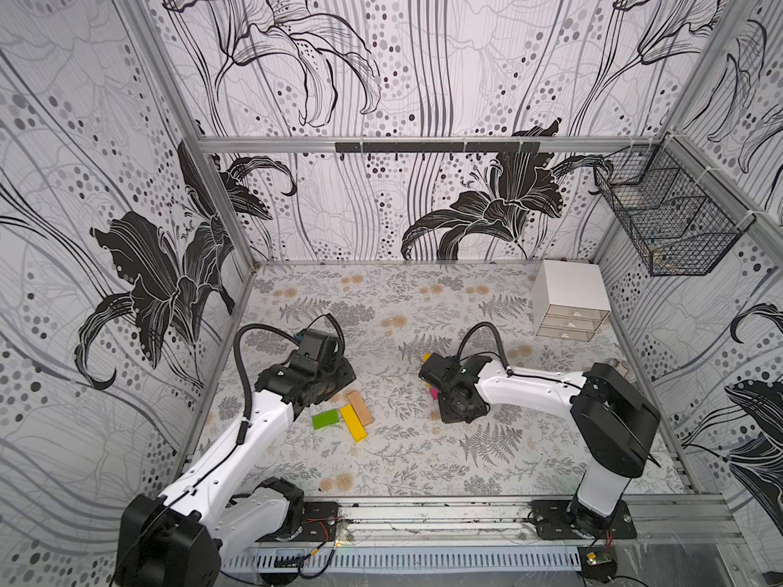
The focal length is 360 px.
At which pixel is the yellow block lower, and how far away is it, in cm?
(358, 432), 86.7 cm
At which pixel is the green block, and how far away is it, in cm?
(321, 420), 89.9 cm
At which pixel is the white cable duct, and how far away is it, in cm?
(412, 557), 71.5 cm
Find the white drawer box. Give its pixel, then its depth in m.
(574, 304), 0.926 m
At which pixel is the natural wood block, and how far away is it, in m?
(355, 399), 0.917 m
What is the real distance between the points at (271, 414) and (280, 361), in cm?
50.8
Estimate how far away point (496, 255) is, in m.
1.261
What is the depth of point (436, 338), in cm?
104.7
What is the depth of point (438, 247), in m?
1.241
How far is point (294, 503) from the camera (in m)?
0.655
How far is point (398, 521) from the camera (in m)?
0.767
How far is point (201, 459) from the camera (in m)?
0.453
